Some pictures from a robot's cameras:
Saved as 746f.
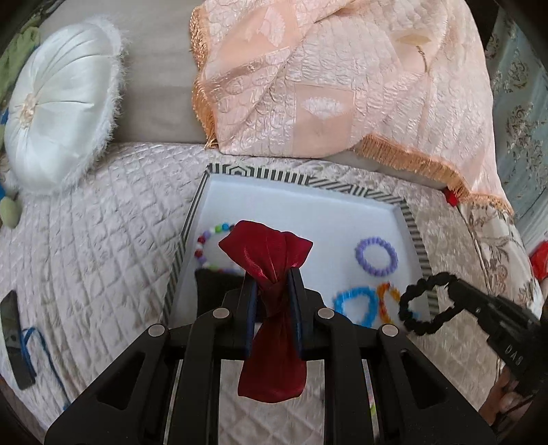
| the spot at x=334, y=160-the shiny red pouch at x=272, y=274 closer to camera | the shiny red pouch at x=272, y=274 |
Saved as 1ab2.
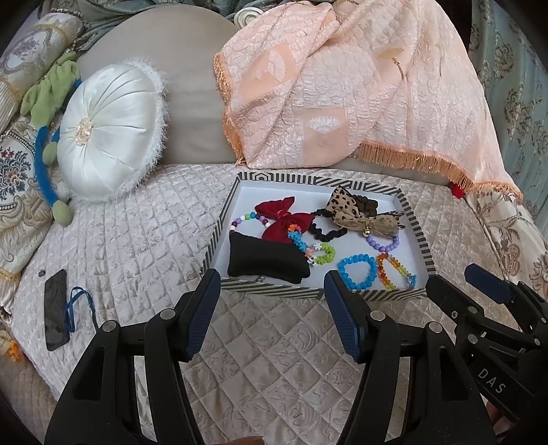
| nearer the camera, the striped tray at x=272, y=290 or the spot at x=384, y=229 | the striped tray at x=272, y=290 |
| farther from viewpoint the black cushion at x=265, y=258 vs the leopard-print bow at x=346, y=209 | the leopard-print bow |
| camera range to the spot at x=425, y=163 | 40 centimetres |
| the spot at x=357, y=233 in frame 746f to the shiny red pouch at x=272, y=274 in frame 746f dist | 22 centimetres |
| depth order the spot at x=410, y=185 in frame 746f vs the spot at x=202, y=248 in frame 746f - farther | the spot at x=410, y=185 in frame 746f |
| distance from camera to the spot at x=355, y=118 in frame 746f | 30 centimetres |
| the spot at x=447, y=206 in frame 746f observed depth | 42 centimetres |
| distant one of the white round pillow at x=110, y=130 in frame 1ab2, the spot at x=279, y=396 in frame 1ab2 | the white round pillow at x=110, y=130 in frame 1ab2 |
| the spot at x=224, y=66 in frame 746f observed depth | 25 centimetres |
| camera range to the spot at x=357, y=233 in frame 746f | 29 centimetres |
